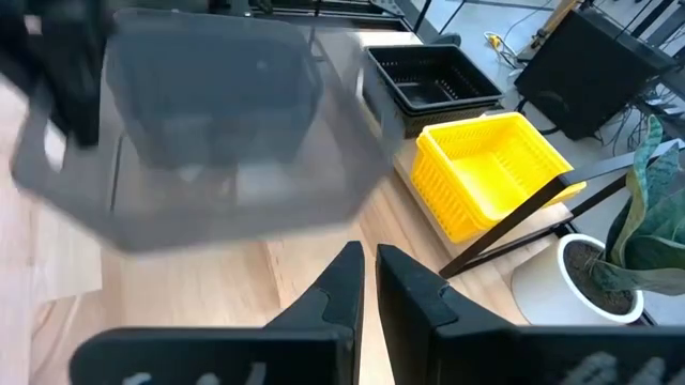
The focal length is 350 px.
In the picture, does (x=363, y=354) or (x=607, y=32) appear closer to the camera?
(x=363, y=354)

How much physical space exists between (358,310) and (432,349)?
0.052 ft

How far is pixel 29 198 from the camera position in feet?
1.029

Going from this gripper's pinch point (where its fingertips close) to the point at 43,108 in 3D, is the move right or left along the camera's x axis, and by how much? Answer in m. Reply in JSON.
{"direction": "left", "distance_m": 0.178}

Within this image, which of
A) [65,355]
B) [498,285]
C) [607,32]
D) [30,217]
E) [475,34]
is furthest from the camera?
[475,34]

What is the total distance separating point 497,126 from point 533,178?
72mm

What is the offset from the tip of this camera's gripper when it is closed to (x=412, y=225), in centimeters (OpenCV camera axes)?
(7.6, 1.8, 30.8)

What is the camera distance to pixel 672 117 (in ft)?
6.809

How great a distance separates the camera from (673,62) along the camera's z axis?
1767mm

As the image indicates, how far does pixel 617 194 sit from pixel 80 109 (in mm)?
514

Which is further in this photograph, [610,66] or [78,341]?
[610,66]

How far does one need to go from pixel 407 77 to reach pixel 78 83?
0.393 metres

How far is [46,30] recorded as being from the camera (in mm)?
184

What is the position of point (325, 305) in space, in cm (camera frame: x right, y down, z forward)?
(-0.3, 2.1, 6.5)

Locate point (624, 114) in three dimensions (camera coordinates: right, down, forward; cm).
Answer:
(186.5, -52.2, 225.8)

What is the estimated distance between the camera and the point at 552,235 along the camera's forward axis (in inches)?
17.73

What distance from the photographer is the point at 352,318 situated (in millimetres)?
61

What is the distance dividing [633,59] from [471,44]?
1.067 m

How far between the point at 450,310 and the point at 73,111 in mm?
245

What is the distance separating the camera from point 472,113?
1.409 feet

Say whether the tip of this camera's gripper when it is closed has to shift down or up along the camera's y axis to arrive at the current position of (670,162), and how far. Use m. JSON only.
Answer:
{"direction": "up", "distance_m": 0.045}

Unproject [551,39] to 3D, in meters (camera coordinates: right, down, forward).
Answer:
(1.253, -0.923, 2.042)

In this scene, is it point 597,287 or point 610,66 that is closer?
point 597,287

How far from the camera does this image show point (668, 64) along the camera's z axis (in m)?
1.732

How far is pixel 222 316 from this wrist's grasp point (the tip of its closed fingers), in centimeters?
23.7

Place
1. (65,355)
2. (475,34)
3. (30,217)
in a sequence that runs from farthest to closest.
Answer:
(475,34) > (30,217) > (65,355)

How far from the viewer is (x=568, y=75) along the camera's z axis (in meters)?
1.999
